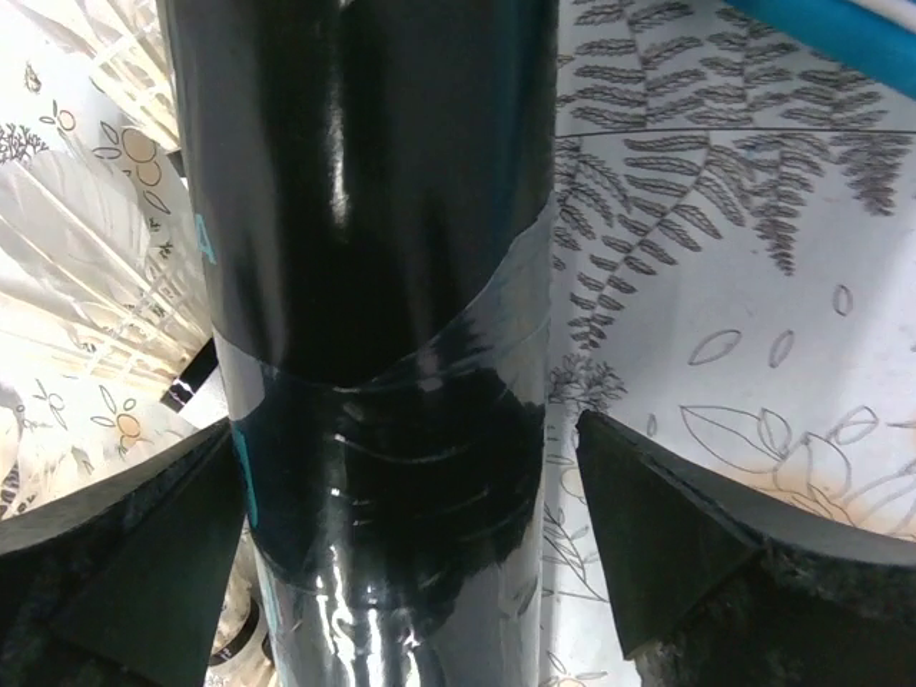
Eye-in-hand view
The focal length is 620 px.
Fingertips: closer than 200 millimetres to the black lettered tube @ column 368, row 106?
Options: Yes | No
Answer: Yes
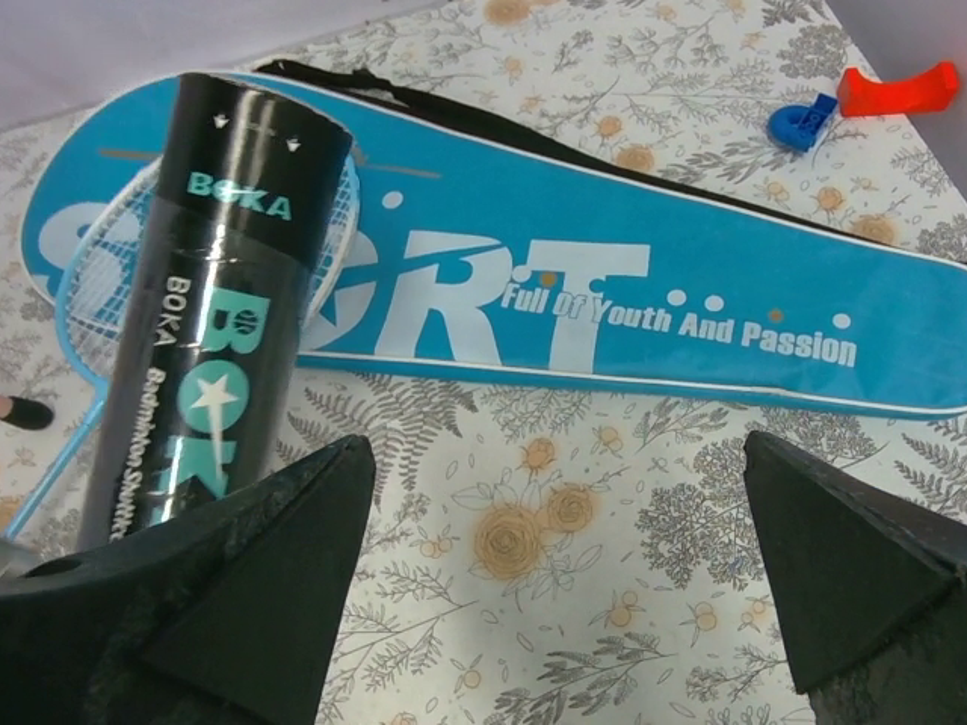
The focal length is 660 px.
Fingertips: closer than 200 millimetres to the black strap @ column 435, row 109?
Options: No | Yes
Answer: No
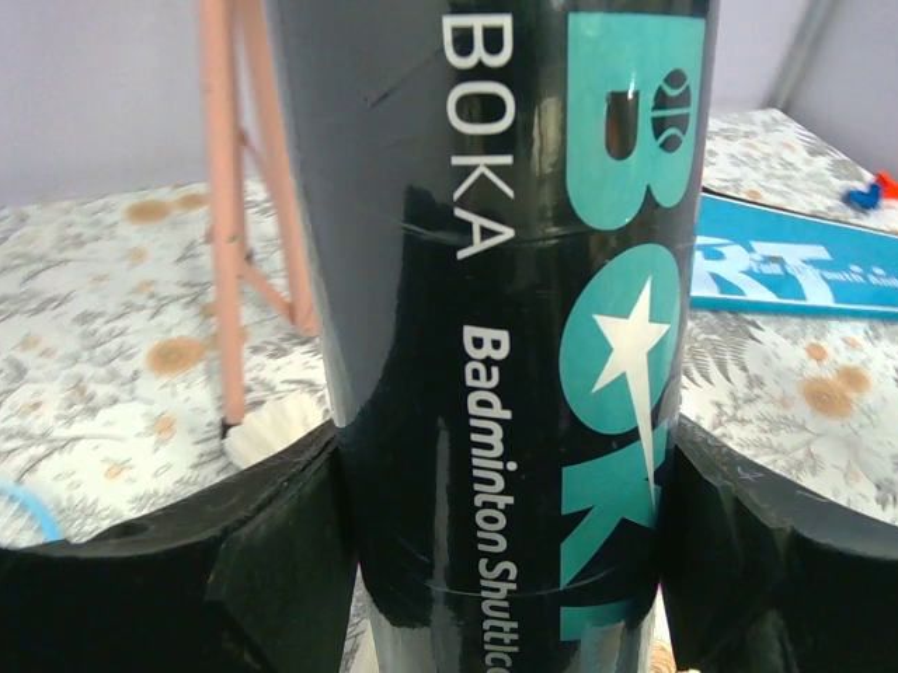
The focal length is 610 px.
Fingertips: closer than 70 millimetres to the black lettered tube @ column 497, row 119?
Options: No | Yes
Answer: No
